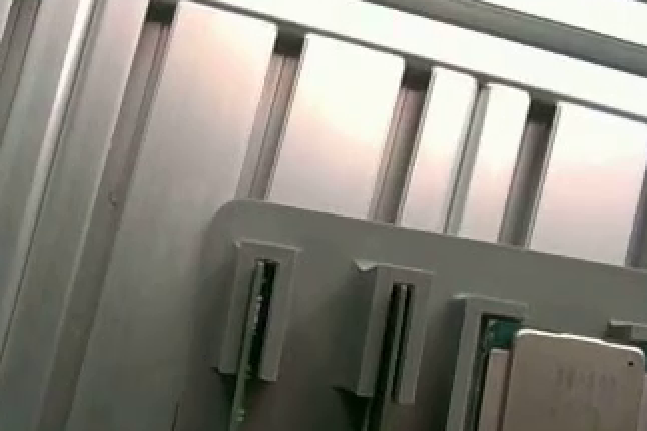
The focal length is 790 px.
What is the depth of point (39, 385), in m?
0.235
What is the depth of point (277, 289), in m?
0.207
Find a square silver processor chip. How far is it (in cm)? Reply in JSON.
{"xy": [573, 399], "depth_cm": 21.5}
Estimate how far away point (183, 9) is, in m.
0.239
